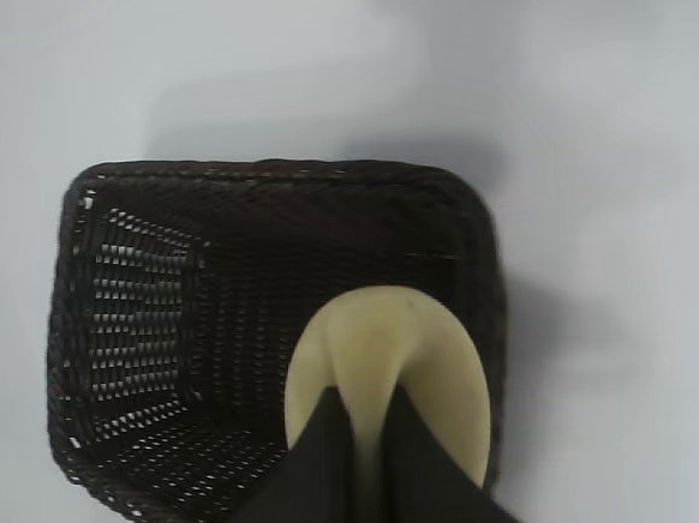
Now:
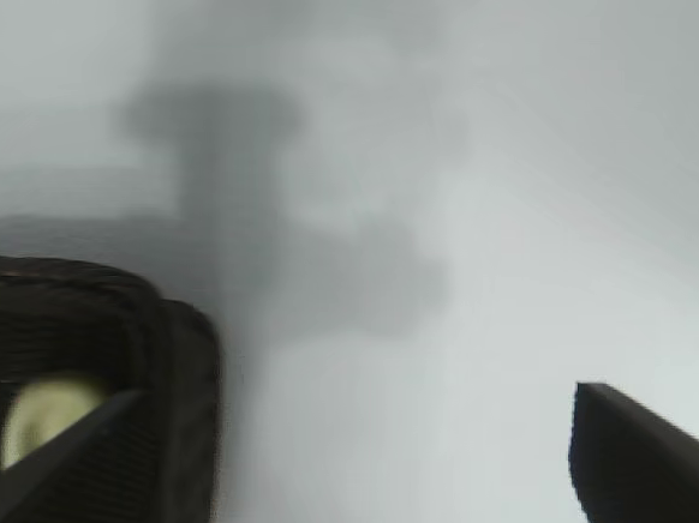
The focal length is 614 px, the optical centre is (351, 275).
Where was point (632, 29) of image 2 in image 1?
out of view
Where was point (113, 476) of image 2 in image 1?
on the gripper
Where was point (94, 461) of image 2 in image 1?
on the gripper
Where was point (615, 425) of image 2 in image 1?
on the gripper
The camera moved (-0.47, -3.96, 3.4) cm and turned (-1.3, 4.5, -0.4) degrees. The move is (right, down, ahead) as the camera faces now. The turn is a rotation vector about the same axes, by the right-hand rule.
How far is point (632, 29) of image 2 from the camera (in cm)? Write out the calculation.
In image 1: out of view, so can't triangulate
Estimated depth: about 28.7 cm
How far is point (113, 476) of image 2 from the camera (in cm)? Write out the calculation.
In image 1: it moves with the camera, so can't triangulate
Estimated depth: about 10.3 cm
